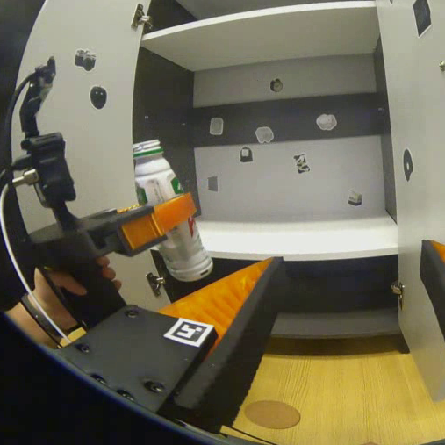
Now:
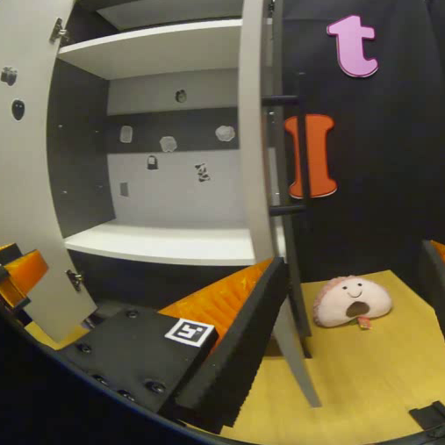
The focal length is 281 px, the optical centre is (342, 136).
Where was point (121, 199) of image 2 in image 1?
[209, 194]
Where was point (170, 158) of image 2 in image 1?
[266, 149]
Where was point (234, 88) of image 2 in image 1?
[334, 76]
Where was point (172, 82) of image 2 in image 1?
[265, 72]
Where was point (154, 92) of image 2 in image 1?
[245, 82]
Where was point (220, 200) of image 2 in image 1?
[321, 191]
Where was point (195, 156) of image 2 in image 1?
[294, 146]
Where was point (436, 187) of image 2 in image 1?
out of view
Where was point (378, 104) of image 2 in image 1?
out of view
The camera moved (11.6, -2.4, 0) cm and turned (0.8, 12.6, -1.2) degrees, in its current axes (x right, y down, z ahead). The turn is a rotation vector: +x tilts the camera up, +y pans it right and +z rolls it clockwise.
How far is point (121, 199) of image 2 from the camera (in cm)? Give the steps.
Same point in image 1: (209, 194)
Lens distortion: too large to triangulate
Estimated depth ≈ 62.6 cm
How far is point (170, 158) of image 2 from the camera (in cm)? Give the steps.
Same point in image 1: (266, 149)
Lens distortion: too large to triangulate
Estimated depth ≈ 67.5 cm
